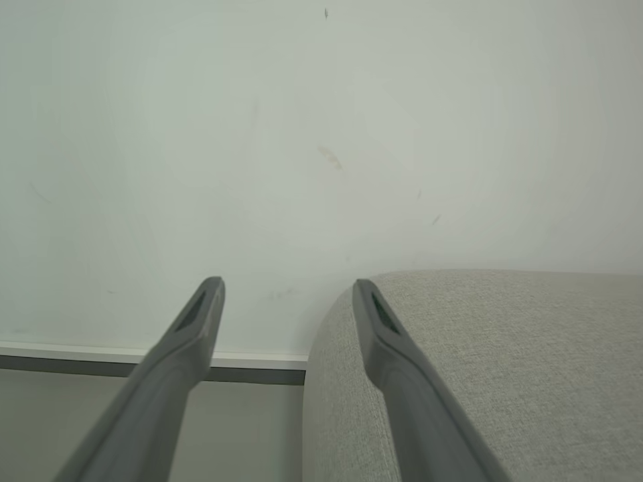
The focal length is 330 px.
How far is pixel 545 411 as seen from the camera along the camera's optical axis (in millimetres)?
186

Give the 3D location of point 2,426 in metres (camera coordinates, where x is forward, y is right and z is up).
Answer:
(0.444, -0.529, -0.306)

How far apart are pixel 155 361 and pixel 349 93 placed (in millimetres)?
410

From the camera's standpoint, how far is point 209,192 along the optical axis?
0.45m

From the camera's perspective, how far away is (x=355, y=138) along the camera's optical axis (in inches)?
17.20

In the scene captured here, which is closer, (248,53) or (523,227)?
(248,53)

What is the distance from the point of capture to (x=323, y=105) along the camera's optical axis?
0.42 meters

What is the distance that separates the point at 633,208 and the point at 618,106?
16.0 cm

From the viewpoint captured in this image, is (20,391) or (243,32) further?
(20,391)

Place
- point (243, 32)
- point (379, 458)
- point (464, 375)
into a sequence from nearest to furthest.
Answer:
point (379, 458), point (464, 375), point (243, 32)

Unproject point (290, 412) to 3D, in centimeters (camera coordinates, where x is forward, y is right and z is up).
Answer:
(55.2, -5.6, -30.9)

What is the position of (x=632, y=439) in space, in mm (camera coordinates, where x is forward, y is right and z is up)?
(166, 167, -105)

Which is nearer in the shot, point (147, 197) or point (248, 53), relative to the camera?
point (248, 53)

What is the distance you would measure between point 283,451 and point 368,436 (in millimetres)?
367

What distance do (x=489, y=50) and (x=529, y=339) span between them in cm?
34.2

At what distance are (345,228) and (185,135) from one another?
253 mm

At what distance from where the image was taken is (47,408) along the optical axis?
488 mm

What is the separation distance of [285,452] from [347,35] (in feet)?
1.94

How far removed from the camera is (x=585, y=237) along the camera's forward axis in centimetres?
51.5

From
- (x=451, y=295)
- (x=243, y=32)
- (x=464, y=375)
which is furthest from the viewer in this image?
(x=243, y=32)

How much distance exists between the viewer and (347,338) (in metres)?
0.29

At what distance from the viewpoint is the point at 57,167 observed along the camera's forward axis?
1.379 ft

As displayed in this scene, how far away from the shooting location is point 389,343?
0.07 m
